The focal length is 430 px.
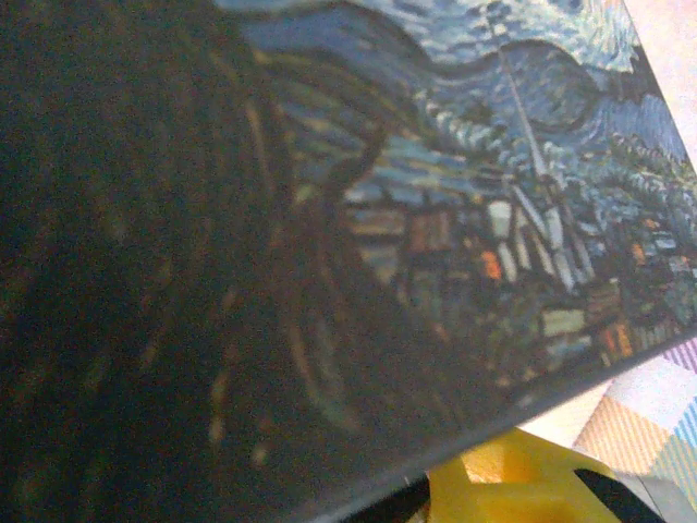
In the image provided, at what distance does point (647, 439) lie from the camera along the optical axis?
594 mm

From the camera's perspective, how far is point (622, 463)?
60.7 cm

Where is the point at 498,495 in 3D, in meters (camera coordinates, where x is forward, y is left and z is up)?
(0.057, -0.021, -0.031)

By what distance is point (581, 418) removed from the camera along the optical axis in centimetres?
56.9

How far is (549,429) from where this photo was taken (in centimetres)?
50.6

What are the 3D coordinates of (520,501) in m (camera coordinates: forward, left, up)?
(0.056, -0.023, -0.031)

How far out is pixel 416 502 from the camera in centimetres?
5.8

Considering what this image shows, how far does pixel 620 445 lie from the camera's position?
0.615 meters

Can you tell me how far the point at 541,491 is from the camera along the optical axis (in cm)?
5.8

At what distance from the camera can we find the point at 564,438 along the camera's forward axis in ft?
1.834

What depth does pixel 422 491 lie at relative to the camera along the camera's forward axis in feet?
0.192
